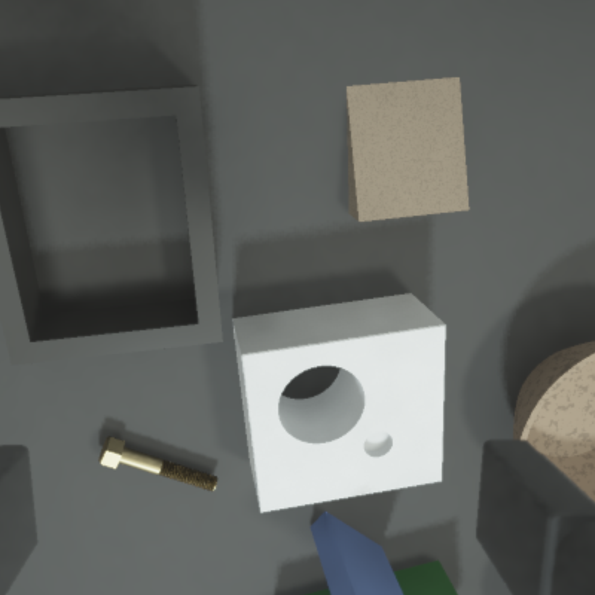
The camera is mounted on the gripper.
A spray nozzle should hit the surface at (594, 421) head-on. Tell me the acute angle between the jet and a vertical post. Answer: 0 deg
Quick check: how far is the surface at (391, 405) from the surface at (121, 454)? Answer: 12.2 cm
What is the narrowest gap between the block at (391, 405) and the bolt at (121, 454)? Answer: 1.7 cm
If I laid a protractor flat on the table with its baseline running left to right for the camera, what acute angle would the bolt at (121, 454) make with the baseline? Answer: 27 deg
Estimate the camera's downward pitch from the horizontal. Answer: 67 deg
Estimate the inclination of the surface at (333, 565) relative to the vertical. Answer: 0 deg
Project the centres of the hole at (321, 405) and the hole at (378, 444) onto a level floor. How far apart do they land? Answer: 3.3 cm
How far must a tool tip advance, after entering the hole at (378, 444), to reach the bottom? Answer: 0.5 cm
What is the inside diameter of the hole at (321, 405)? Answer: 3.7 cm
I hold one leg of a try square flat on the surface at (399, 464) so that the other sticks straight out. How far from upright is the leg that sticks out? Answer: 0 deg
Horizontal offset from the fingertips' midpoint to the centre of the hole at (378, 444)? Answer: 9.4 cm
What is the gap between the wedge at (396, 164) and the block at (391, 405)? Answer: 4.0 cm
